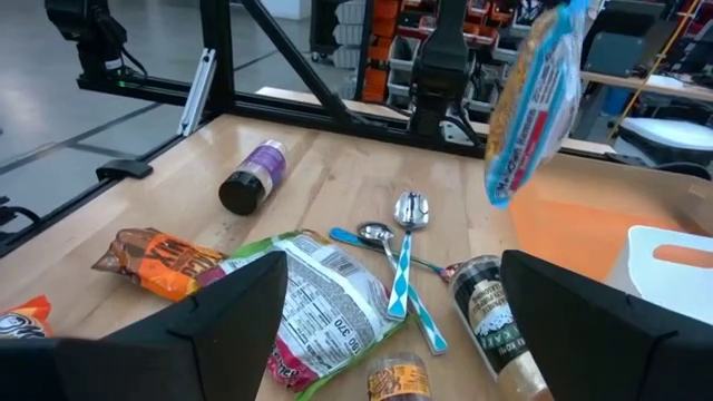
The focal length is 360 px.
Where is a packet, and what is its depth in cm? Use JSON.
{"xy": [533, 116], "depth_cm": 23.8}
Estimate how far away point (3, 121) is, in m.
2.29
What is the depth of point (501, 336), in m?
0.24
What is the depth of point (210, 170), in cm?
47.3
